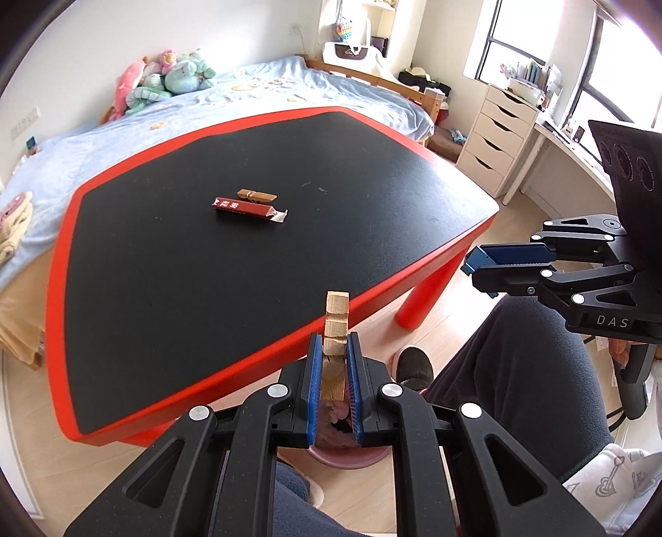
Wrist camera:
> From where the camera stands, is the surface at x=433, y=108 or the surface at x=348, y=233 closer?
the surface at x=348, y=233
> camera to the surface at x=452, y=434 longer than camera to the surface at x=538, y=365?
no
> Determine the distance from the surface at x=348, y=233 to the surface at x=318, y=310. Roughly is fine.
11 centimetres
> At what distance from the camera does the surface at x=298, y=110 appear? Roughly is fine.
53 centimetres
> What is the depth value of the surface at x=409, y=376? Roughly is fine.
61 centimetres
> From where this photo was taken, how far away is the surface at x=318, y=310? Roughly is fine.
23 centimetres
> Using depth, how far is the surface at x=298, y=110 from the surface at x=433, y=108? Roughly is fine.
63 centimetres
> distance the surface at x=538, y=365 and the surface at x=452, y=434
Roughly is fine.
23 centimetres
